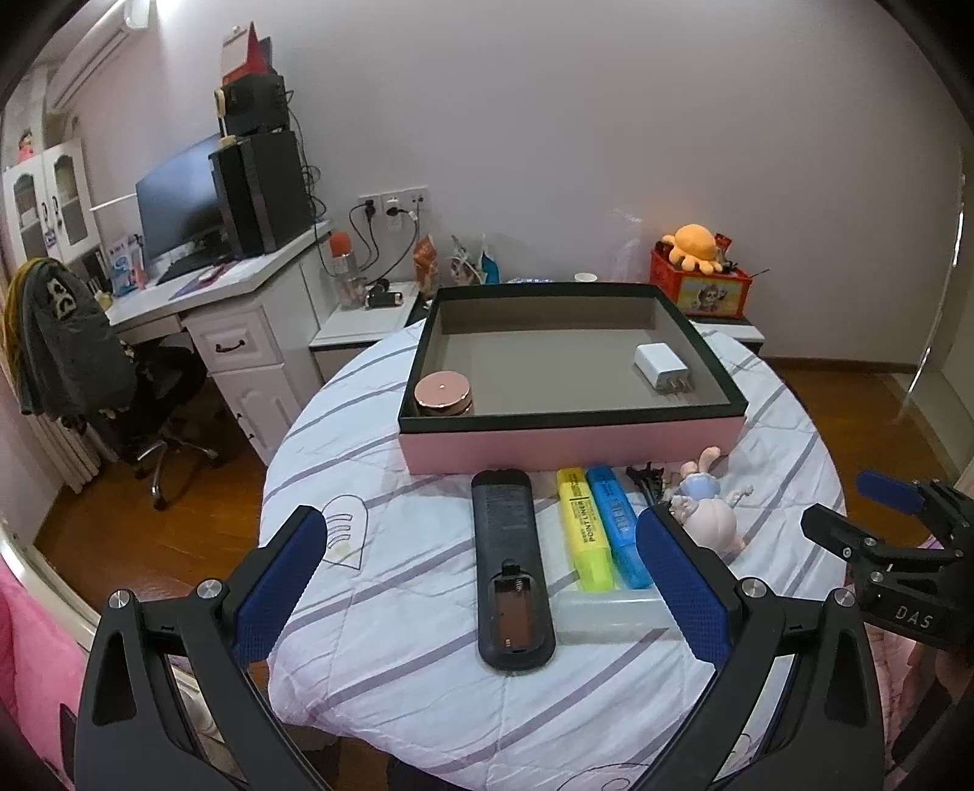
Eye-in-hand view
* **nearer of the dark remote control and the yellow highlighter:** dark remote control
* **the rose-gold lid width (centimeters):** 4.4
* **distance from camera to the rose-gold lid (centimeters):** 28.7
